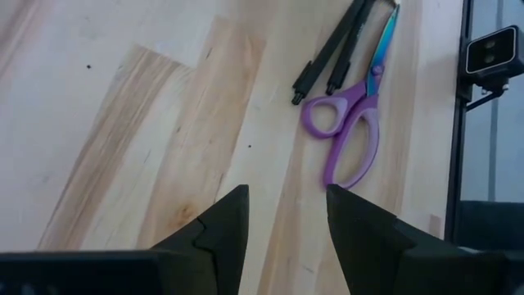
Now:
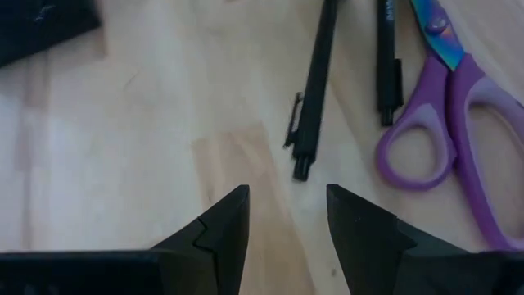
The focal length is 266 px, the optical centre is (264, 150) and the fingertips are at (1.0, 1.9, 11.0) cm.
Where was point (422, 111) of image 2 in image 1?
[342, 101]
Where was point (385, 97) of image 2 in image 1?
[335, 78]
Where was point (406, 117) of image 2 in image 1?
[334, 97]
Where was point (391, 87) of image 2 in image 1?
[340, 76]
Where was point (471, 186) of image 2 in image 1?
[335, 148]
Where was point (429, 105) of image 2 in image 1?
[346, 101]
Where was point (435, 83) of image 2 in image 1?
[356, 94]
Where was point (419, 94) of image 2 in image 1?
[346, 92]
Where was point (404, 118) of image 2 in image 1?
[333, 97]
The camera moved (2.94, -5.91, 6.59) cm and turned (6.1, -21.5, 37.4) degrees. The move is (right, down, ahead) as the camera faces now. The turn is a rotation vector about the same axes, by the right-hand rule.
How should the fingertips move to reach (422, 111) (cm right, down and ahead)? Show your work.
Match in image 1: (342, 101)
Lens distortion: small
Without the rotation = (342, 101) rotated by (-6.1, 21.5, -37.4) degrees = (410, 45)
Parallax in y = 45 − 111 = -66 px
Pixels from centre = 45 − 150 = -105 px
Depth = (focal length × move down − pixels from centre × move ahead) ÷ parallax = (266 × (-5.91) − (-105) × 6.59) ÷ (-66) = (-1572.06 − (-691.95)) ÷ (-66) = -880.11 ÷ (-66) = 13.3 cm
Right of the camera = (x − centre x) × depth ÷ focal length = (422 − 264) × 13.3 ÷ 266 = 7.9 cm
Down from the camera = (y − centre y) × depth ÷ focal length = (111 − 150) × 13.3 ÷ 266 = -2.0 cm
Offset = (right, down, depth) − fingertips = (7.9, -2.0, 13.3) − (1.0, 1.9, 11.0) = (6.9, -3.9, 2.3) cm
Is that point where the fingertips would close? no
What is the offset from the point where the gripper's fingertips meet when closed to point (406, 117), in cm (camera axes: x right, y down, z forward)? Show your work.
Match in image 1: (334, 97)
Lens distortion: small
Without the rotation = (334, 97) rotated by (-6.1, 21.5, -37.4) degrees = (399, 49)
Parallax in y = 49 − 117 = -68 px
Pixels from centre = 49 − 150 = -101 px
Depth = (focal length × move down − pixels from centre × move ahead) ÷ parallax = (266 × (-5.91) − (-101) × 6.59) ÷ (-68) = (-1572.06 − (-665.59)) ÷ (-68) = -906.47 ÷ (-68) = 13.3 cm
Right of the camera = (x − centre x) × depth ÷ focal length = (406 − 264) × 13.3 ÷ 266 = 7.1 cm
Down from the camera = (y − centre y) × depth ÷ focal length = (117 − 150) × 13.3 ÷ 266 = -1.7 cm
Offset = (right, down, depth) − fingertips = (7.1, -1.7, 13.3) − (1.0, 1.9, 11.0) = (6.1, -3.6, 2.3) cm
Is that point where the fingertips would close? no
